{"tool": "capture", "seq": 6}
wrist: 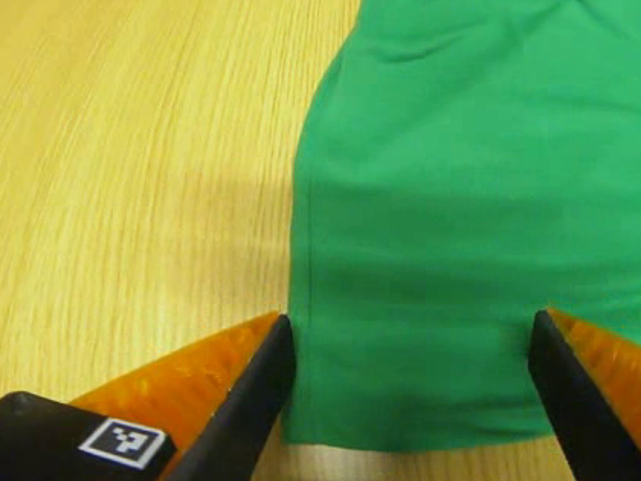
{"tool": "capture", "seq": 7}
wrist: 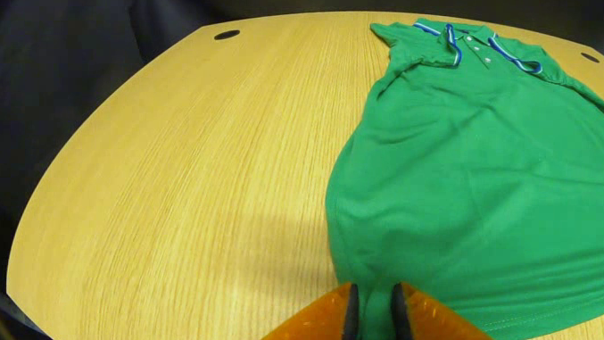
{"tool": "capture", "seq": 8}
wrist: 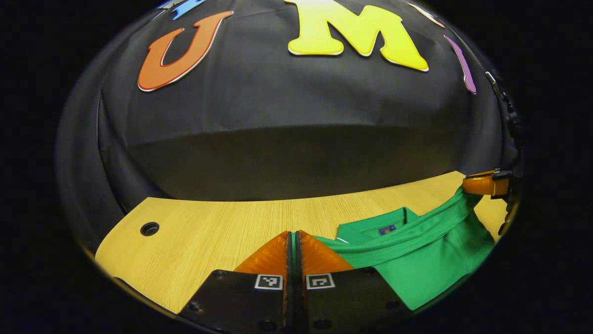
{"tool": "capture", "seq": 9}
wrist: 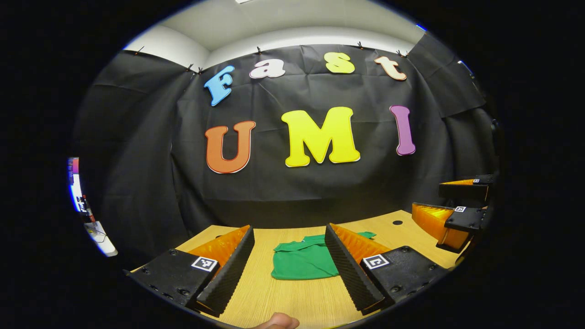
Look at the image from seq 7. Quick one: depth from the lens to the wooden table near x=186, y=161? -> 24.4 centimeters
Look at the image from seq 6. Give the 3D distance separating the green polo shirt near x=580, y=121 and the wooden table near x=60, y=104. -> 26.1 centimeters
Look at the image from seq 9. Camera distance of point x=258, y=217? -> 65.4 centimeters
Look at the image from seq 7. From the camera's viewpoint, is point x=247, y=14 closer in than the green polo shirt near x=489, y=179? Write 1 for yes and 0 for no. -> 0
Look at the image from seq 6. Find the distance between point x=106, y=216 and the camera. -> 19.8 centimeters
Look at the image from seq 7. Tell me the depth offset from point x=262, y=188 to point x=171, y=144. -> 6.0 centimeters
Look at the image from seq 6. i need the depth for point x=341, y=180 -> 18.9 centimeters
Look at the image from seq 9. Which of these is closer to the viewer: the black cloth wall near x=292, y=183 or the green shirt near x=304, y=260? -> the green shirt
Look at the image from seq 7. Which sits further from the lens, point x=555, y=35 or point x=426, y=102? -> point x=555, y=35
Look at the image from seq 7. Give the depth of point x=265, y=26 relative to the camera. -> 52.3 centimeters
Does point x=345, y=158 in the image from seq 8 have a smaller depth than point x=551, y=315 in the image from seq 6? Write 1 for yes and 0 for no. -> 0
